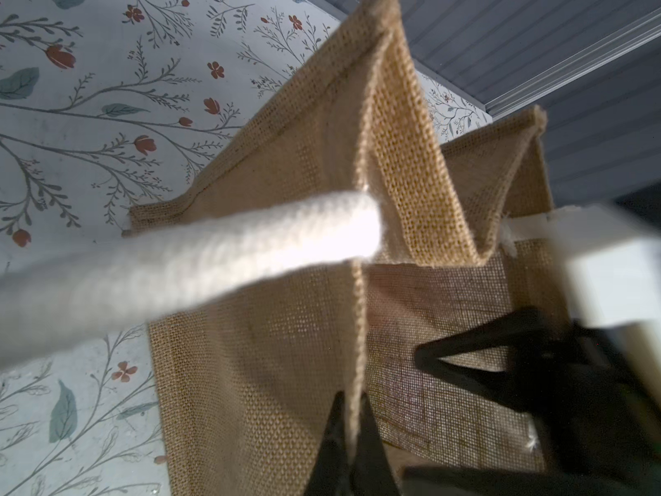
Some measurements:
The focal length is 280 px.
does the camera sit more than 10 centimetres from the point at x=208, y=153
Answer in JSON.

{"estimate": true}

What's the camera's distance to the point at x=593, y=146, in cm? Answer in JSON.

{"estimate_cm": 57.6}

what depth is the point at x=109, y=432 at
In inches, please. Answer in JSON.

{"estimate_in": 8.3}

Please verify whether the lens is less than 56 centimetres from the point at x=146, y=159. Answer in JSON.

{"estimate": true}

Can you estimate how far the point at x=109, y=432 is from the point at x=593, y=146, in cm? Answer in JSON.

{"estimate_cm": 89.4}

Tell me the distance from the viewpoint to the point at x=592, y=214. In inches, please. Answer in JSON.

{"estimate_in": 3.4}

